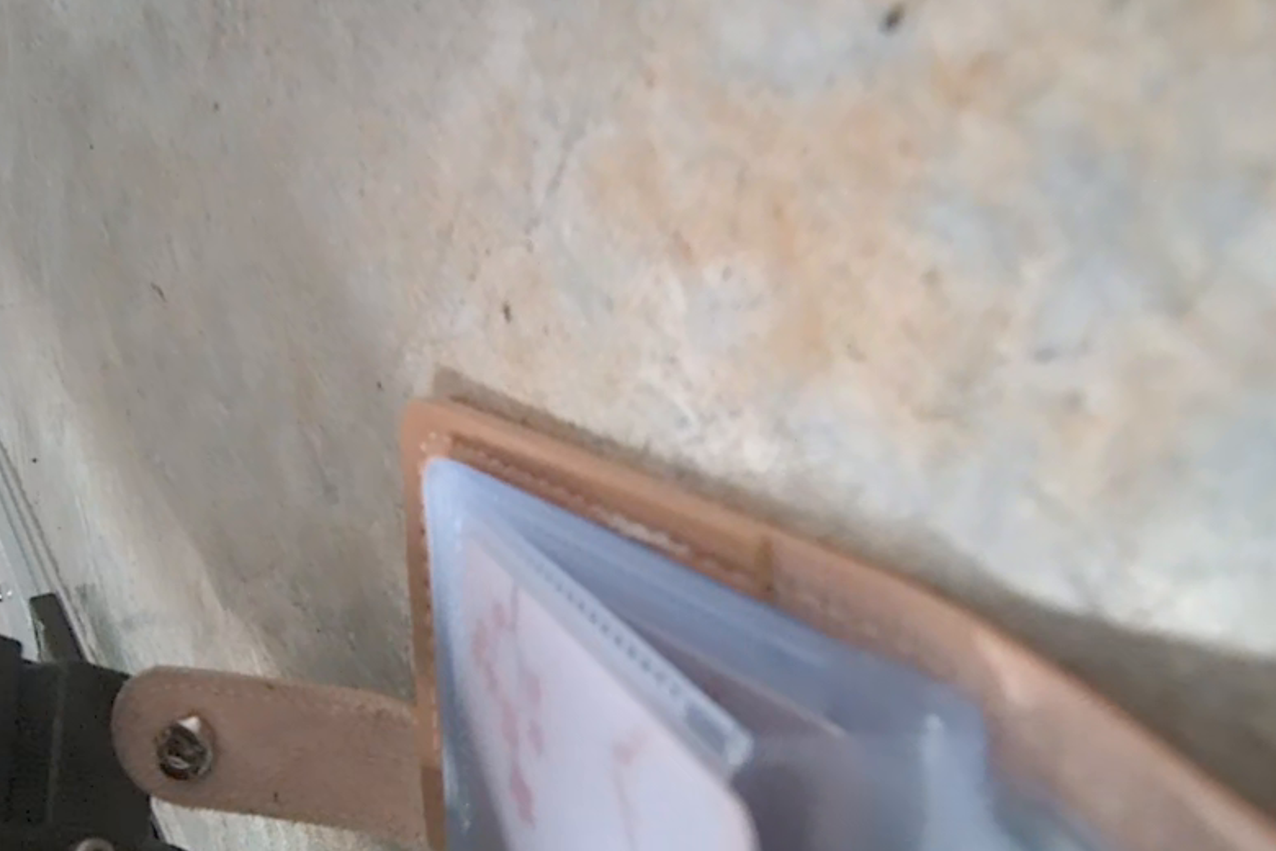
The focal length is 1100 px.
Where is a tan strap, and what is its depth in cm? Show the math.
Pixel: (228, 742)
Endpoints: (264, 815), (287, 681)
Size in pixels = sqrt((287 - 264)^2 + (815 - 681)^2) = 136 px
Physical size ≈ 1.9 cm
Distance from the camera = focal length * physical size / size in pixels = 1100 * 1.9 / 136 = 15.4 cm
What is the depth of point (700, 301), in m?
0.084
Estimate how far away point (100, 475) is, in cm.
32.5
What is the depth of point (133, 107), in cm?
20.8
